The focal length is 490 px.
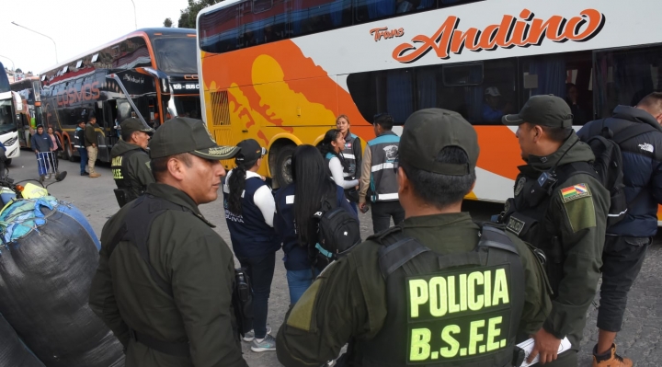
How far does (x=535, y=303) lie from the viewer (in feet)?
5.21

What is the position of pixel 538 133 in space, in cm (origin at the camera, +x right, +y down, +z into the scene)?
(101, -24, 238)

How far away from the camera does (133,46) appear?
15336 millimetres

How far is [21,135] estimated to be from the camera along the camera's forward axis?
1086 inches

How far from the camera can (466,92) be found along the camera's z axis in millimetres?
6879

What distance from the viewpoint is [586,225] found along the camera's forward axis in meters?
2.12

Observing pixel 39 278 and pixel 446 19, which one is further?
pixel 446 19

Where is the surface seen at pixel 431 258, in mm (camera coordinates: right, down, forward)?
(279, 207, 1357)

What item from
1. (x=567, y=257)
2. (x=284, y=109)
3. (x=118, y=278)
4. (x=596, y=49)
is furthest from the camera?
(x=284, y=109)

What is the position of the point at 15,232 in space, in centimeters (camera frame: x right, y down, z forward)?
(-182, 28, 282)

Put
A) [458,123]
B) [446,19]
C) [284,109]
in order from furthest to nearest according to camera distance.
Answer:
1. [284,109]
2. [446,19]
3. [458,123]

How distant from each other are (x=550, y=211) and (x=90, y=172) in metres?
15.1

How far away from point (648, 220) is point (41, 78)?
2749 cm

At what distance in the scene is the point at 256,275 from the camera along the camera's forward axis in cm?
358

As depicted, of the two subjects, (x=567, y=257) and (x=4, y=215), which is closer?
(x=567, y=257)

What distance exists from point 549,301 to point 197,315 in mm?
1190

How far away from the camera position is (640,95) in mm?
5414

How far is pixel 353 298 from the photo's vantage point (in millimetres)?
1371

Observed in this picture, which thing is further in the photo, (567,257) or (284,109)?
(284,109)

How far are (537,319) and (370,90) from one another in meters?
6.77

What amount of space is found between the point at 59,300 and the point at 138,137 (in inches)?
90.8

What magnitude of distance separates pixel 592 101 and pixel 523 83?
88cm

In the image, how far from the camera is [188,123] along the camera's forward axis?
1954 mm
